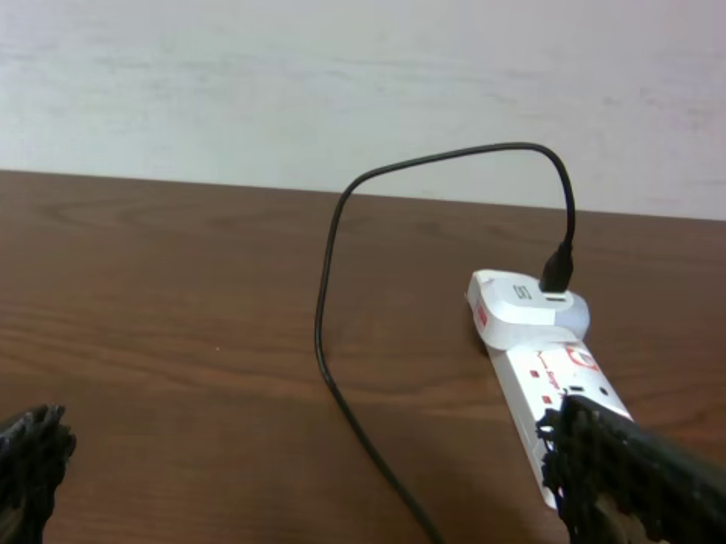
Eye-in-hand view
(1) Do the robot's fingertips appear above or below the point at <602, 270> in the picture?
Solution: Below
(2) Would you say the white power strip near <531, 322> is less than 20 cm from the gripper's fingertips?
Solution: No
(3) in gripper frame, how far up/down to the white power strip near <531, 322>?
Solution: Down 9.3 cm
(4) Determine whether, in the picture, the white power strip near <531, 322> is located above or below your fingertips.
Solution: Above
